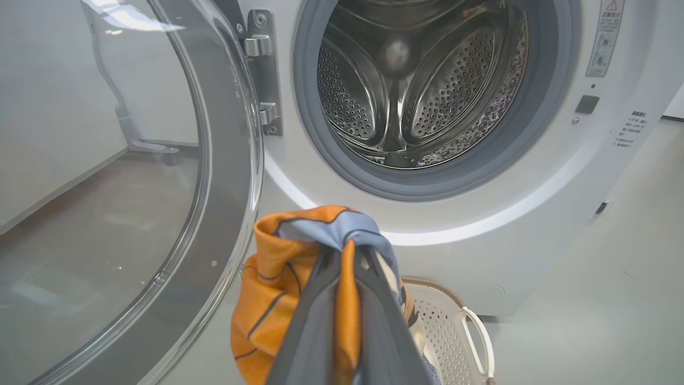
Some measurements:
What's the distance from my viewpoint to the spot at <525, 106>? Answer: 32.7 cm
Nearer to camera: the spot at <526, 263>, or the spot at <620, 333>? Answer: The spot at <526, 263>
depth from camera for the spot at <430, 199> Answer: 41.7 cm
Depth to the spot at <596, 146>, please. Answer: 32.7 cm
For the log: distance between the spot at <437, 229> and the spot at <596, 146>? Answer: 23.3 cm
Depth estimate for the spot at <484, 207>, please. Answer: 40.4 cm
Please report the distance between the lens and the spot at <437, 229>. Answer: 43.1 cm
